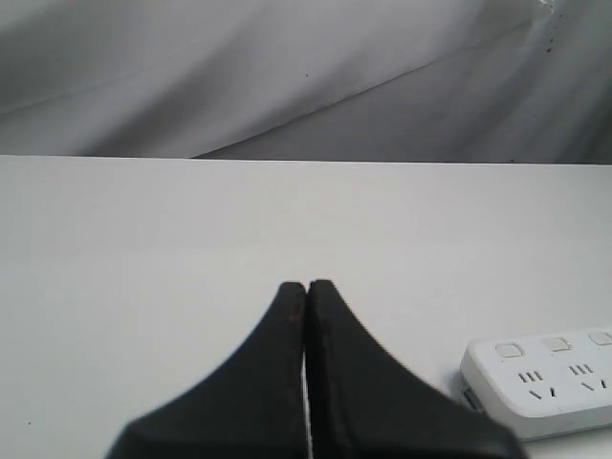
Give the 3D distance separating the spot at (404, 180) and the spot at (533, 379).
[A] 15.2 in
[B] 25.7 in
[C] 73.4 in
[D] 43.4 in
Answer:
A
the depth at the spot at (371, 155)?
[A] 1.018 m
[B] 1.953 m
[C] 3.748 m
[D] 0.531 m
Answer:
A
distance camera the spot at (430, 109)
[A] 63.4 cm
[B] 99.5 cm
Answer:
B
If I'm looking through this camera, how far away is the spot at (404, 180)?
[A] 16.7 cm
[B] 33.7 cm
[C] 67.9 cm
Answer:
C
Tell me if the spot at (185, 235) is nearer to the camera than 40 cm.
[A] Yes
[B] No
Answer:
B
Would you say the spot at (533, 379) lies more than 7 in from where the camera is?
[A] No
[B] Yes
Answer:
B
